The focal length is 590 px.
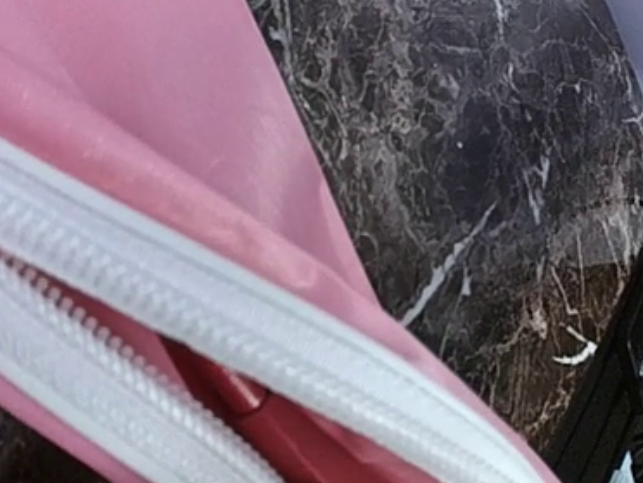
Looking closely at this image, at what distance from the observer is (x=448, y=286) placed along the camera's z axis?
0.229 metres

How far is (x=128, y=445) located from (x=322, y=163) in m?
0.138

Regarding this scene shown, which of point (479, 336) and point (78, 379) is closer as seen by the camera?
point (78, 379)

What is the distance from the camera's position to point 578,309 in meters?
0.305

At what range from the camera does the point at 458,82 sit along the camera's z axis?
256mm

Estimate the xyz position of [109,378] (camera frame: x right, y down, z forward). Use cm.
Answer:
(-2.5, 1.6, 6.6)

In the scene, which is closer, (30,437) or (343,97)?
(30,437)

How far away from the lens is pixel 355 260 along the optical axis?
0.636ft

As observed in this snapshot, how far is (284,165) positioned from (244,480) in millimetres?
100

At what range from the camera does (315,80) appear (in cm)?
19.7

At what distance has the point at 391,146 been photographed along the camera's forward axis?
21.7 cm

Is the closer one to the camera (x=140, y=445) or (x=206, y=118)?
(x=140, y=445)

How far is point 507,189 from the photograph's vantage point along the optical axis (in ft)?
0.885

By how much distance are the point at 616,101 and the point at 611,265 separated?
0.459 feet

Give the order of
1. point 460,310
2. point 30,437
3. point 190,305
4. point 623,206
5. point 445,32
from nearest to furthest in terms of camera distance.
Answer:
point 190,305 < point 30,437 < point 460,310 < point 445,32 < point 623,206

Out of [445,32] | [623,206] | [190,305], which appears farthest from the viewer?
[623,206]

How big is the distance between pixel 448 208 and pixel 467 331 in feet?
0.165

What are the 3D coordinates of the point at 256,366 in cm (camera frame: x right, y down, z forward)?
(-0.7, 1.4, 6.5)

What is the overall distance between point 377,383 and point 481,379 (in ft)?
0.608

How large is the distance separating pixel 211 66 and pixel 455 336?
0.142m

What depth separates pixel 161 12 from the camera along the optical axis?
131 millimetres

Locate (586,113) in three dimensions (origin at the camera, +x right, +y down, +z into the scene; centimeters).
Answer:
(17.5, -8.2, 35.8)

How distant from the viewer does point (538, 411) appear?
265mm
